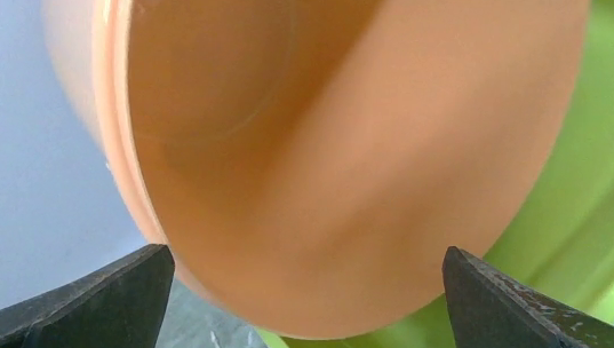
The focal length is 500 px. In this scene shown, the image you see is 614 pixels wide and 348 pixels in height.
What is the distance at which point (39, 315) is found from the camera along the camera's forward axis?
9.2cm

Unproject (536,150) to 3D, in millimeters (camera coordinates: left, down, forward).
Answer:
(-127, -13, 267)

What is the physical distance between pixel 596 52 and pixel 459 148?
0.311ft

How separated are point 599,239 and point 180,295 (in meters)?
0.360

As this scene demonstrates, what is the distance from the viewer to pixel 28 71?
38.2cm

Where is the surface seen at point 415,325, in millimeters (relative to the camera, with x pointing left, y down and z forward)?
(-65, 91, 288)

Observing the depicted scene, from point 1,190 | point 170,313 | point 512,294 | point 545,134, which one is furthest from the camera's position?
point 170,313

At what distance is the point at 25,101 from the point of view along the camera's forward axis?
392 millimetres

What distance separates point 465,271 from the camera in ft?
0.417

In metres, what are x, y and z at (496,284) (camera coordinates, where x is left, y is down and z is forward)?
(-0.043, 0.025, 0.109)

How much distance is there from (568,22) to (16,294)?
51.5 centimetres

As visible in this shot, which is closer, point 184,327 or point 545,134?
point 545,134

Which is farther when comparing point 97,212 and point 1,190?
point 97,212

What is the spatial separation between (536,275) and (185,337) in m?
0.309

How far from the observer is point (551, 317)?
0.089 metres

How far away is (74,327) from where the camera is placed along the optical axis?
0.096 meters

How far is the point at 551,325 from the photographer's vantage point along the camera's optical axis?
85 mm

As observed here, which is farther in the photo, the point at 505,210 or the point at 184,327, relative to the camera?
the point at 184,327

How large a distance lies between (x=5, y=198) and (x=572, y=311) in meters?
0.454

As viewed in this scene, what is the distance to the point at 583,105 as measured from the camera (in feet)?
0.888

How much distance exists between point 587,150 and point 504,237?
0.064 metres

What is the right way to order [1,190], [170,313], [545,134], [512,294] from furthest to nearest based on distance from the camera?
[170,313] > [1,190] > [545,134] > [512,294]

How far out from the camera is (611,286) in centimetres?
16.6
